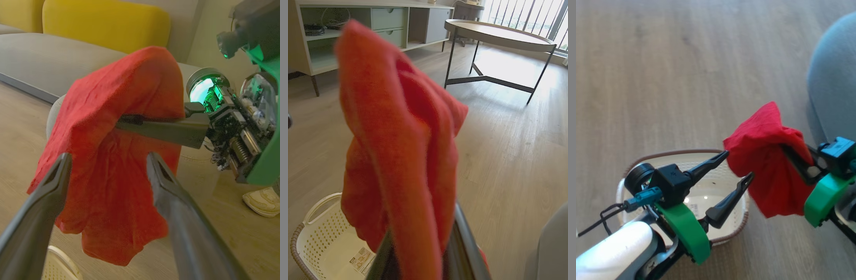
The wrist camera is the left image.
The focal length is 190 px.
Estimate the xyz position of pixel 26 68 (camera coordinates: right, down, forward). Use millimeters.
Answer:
(-739, -462, 1125)

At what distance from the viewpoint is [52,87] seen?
1.083 m

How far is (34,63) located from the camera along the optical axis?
3.514 ft

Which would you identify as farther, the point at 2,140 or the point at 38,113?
the point at 38,113

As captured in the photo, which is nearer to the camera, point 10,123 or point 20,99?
point 10,123

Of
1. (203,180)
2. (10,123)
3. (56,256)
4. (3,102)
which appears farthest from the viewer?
(3,102)

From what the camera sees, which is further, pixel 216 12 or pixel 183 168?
pixel 216 12

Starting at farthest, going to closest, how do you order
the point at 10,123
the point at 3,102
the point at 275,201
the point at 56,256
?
the point at 3,102
the point at 10,123
the point at 275,201
the point at 56,256

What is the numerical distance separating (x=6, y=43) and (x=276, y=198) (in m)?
1.743

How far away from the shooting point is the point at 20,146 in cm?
86.0

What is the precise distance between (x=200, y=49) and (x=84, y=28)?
944 mm

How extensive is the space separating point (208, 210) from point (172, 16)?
4.798ft

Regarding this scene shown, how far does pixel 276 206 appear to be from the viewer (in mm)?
827

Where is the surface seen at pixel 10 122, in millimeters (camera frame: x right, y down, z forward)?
(-737, -98, 986)

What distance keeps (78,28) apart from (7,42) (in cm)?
59.4

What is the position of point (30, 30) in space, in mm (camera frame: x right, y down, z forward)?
(-1048, -1061, 1652)

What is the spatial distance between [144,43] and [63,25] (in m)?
0.758

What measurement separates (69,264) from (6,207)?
0.395 meters

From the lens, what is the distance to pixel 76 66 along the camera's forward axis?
0.965 m

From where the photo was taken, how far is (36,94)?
1.186 meters

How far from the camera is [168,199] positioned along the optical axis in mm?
79

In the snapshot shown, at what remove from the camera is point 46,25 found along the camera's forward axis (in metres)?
1.604

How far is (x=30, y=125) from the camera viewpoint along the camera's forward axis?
1.001m
